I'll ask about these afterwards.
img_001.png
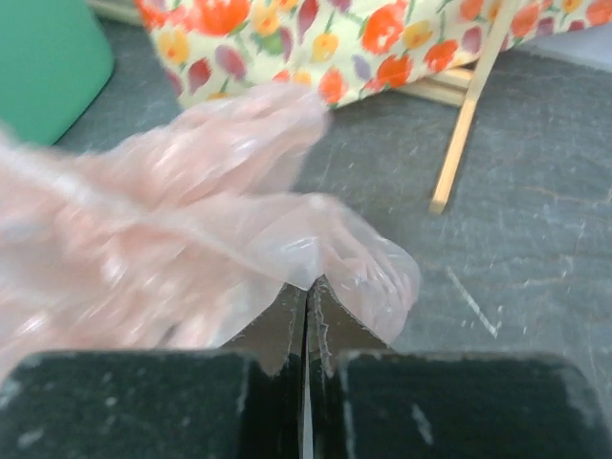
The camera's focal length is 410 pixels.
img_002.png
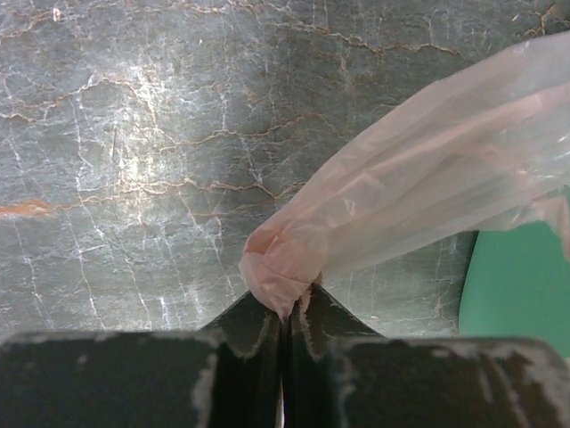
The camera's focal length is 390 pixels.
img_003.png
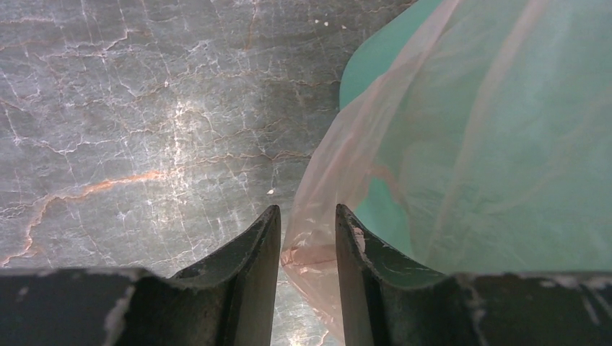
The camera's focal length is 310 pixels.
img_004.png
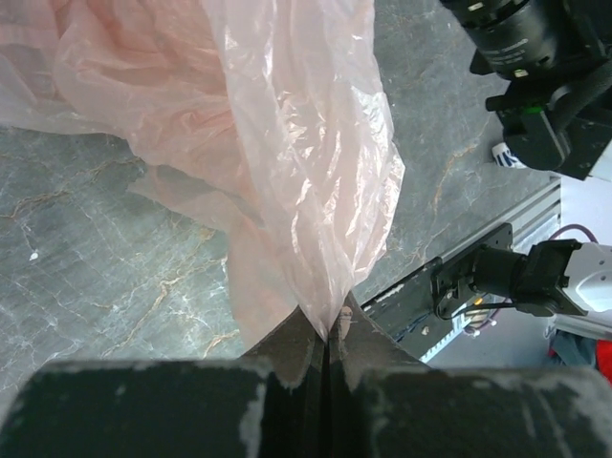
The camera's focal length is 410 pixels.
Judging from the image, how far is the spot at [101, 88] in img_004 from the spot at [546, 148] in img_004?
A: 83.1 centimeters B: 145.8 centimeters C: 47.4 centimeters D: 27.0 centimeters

D: 27.0 centimeters

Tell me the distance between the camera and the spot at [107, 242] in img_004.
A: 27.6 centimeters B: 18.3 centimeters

A: 27.6 centimeters

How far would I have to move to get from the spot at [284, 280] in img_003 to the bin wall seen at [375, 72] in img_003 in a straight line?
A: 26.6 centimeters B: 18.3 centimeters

B: 18.3 centimeters

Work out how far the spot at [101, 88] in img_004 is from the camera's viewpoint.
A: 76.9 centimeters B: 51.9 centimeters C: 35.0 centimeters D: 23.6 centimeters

D: 23.6 centimeters

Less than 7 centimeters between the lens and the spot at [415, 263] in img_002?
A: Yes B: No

B: No

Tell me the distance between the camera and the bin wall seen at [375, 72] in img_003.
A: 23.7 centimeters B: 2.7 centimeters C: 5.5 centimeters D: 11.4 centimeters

A: 23.7 centimeters

